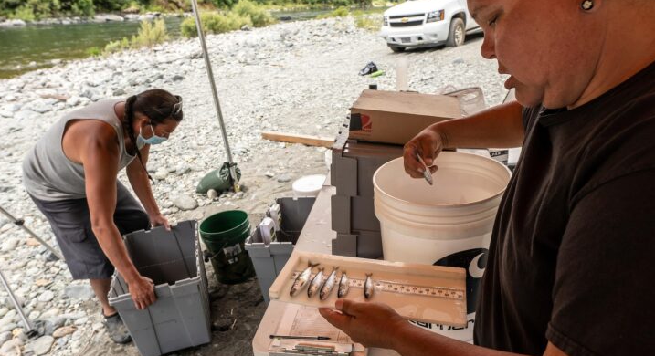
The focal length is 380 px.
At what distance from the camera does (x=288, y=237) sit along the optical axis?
3000mm

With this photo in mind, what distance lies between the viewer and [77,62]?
12.9 metres

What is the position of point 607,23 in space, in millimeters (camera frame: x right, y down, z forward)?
(375, -207, 500)

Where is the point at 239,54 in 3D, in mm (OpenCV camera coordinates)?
(-2807, -3964, 12013)

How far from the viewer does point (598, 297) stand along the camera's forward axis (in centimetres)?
40

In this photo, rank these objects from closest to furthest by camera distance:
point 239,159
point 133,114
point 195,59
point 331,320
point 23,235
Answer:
point 331,320, point 133,114, point 23,235, point 239,159, point 195,59

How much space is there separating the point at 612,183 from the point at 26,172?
3041 millimetres

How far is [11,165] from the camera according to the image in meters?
5.57

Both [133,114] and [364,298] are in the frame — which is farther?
[133,114]

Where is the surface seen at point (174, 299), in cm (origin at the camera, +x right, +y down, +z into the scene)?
(-92, 73, 225)

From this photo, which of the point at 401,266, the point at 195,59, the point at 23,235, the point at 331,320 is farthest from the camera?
the point at 195,59

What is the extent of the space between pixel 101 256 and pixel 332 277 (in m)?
2.07

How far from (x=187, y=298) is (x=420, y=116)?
67.7 inches

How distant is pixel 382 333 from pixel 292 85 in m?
7.86

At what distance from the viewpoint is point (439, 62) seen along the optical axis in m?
7.91

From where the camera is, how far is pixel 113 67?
1141 cm

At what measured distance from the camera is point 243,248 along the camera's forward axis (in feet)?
9.80

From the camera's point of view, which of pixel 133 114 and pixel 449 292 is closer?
pixel 449 292

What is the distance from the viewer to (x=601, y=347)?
0.40 metres

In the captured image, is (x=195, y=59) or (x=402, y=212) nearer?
(x=402, y=212)

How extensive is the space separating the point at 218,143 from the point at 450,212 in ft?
16.9

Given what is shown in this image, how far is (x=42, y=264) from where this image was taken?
3462 mm

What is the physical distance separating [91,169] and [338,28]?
51.7ft
